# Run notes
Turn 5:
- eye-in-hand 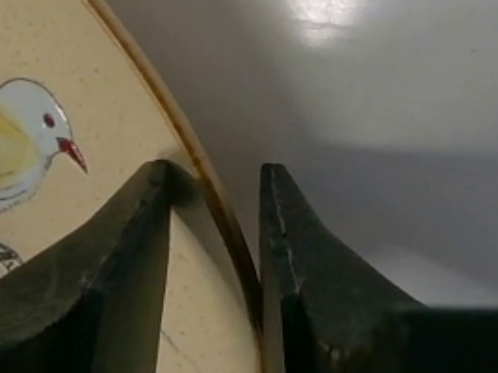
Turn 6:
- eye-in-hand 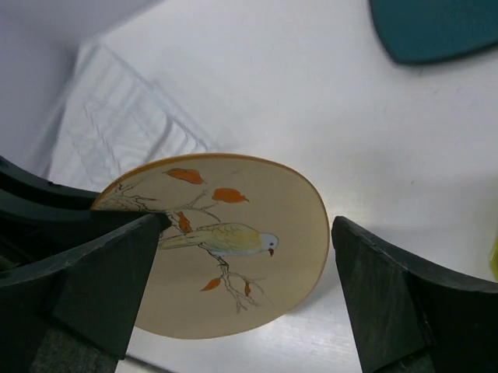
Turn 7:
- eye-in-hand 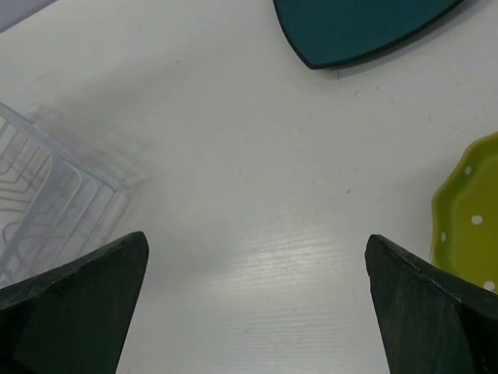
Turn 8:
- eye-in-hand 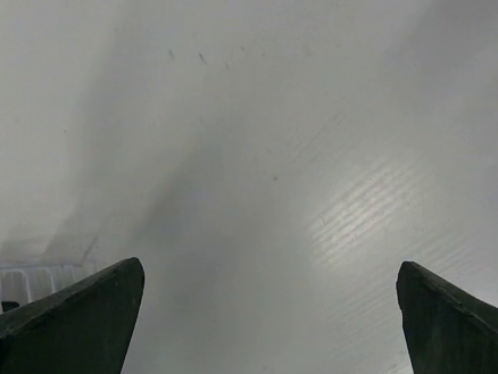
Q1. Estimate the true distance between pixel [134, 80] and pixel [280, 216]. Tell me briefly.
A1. Close to 19.9 cm.

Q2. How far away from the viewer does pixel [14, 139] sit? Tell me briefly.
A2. Looks like 57.9 cm.

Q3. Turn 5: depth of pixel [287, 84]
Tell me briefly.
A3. Around 14.1 cm.

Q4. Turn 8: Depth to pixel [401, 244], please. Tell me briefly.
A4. It's 29.2 cm away.

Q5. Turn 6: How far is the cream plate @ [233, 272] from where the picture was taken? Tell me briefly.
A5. Roughly 26.8 cm from the viewpoint.

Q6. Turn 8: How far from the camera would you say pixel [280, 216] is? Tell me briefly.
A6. Approximately 35.0 cm.

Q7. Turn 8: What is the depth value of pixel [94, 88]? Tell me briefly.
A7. 47.2 cm, roughly.

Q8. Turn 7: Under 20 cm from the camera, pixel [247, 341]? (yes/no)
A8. no

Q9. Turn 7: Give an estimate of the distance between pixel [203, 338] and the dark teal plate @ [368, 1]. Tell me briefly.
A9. Just about 37.2 cm.

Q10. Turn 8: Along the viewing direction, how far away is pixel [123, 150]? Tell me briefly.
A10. 45.6 cm, roughly.

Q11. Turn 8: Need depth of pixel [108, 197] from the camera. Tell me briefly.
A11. I'd estimate 47.8 cm.

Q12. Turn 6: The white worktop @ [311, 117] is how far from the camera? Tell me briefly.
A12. Roughly 39.1 cm from the viewpoint.

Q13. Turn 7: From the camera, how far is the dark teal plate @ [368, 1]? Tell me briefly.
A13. Close to 37.5 cm.

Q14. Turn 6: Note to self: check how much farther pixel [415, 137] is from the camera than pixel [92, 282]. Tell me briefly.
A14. About 22.6 cm further away.

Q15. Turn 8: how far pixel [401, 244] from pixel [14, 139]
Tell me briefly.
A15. About 49.6 cm.

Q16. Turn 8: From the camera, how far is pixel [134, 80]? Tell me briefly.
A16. Roughly 43.5 cm from the viewpoint.

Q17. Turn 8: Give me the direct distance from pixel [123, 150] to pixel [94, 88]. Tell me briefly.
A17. They're about 7.3 cm apart.

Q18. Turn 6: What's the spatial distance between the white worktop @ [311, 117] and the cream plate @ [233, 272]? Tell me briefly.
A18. ~22.4 cm

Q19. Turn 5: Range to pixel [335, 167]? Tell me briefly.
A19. 14.5 cm or so.

